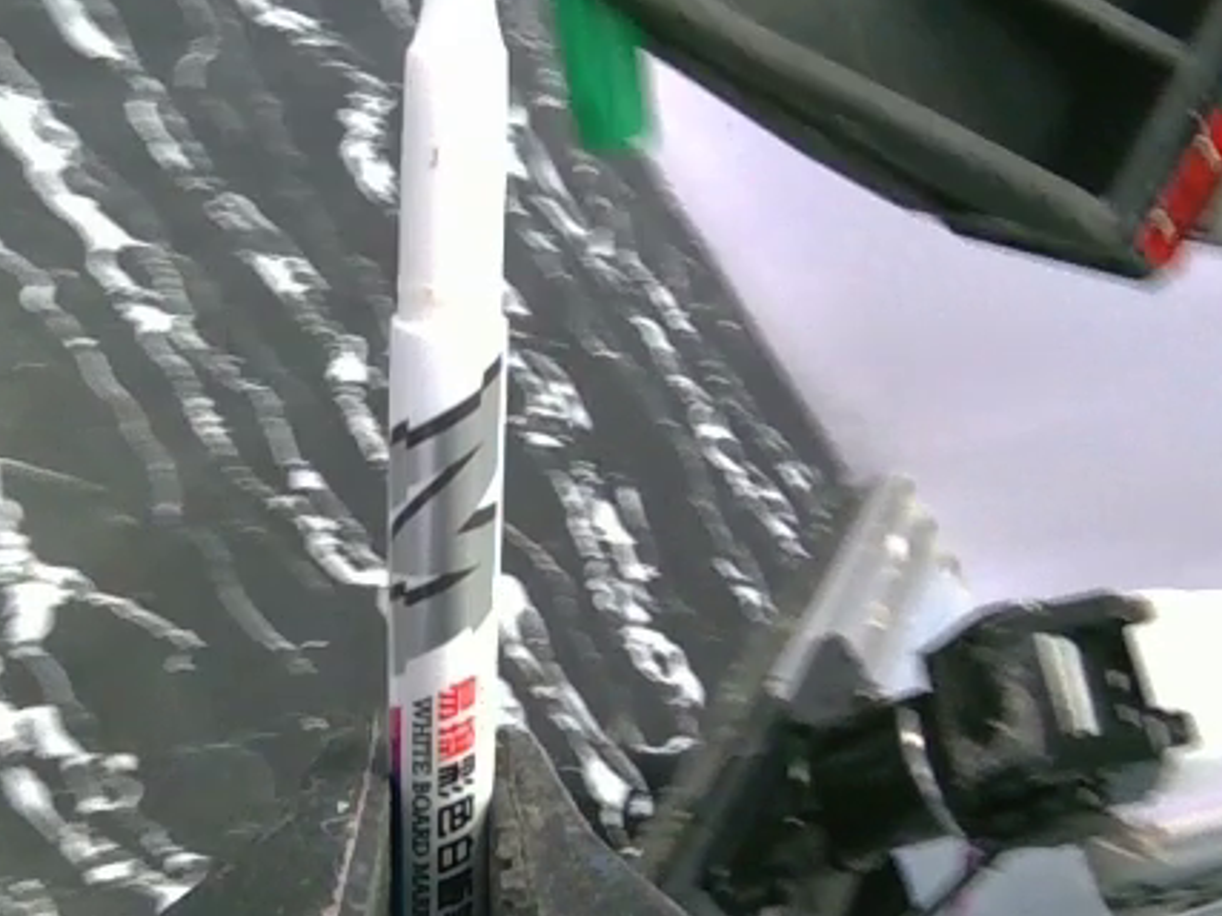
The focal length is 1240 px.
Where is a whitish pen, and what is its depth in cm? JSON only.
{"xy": [450, 425], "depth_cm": 10.2}
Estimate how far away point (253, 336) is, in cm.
40.5
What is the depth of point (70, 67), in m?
0.391
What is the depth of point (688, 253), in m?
0.672
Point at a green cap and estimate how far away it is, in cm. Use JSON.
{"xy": [590, 38], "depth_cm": 15.8}
